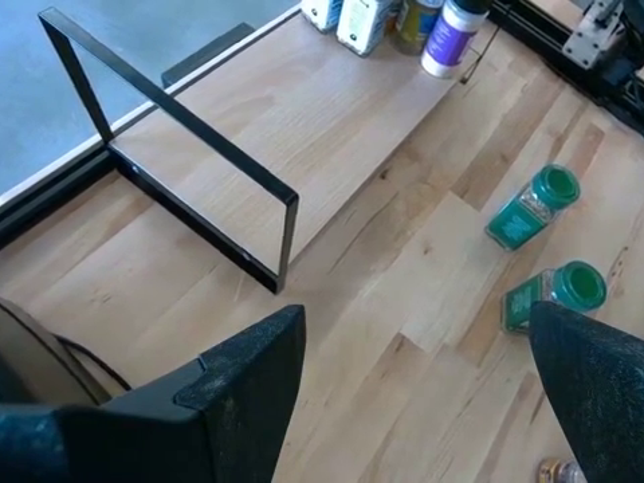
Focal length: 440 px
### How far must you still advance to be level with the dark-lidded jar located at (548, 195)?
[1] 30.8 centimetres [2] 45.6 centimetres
1

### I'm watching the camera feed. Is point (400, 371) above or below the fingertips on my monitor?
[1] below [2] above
1

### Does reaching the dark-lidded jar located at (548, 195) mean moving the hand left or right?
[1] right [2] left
1

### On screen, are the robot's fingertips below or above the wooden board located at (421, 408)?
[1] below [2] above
2

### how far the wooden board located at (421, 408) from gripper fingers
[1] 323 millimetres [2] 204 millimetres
1

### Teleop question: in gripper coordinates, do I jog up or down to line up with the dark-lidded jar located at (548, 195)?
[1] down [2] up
1

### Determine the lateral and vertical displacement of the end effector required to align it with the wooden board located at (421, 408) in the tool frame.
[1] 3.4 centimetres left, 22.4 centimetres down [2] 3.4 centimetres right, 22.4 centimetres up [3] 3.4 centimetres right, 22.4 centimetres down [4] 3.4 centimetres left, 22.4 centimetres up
3

